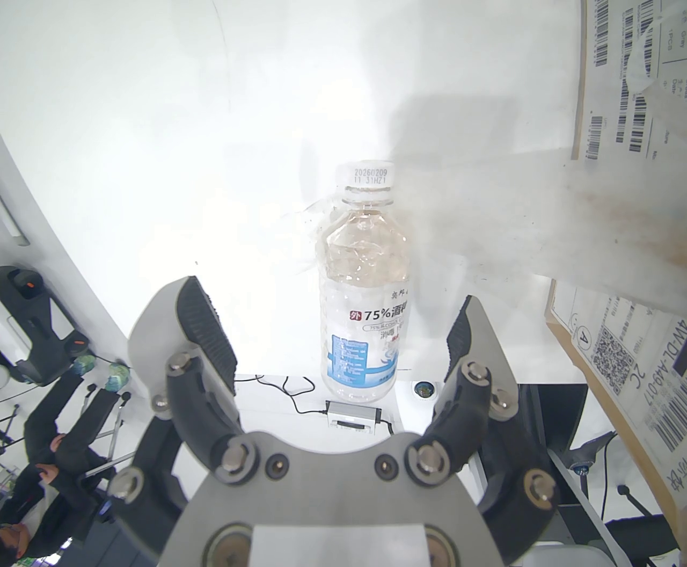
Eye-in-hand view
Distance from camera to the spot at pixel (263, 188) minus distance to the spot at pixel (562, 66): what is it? 7.2 centimeters.
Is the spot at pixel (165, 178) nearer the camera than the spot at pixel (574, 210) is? No.
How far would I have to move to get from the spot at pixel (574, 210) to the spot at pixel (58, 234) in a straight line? 48.2 centimeters.
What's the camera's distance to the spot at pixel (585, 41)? 11.5 centimeters.
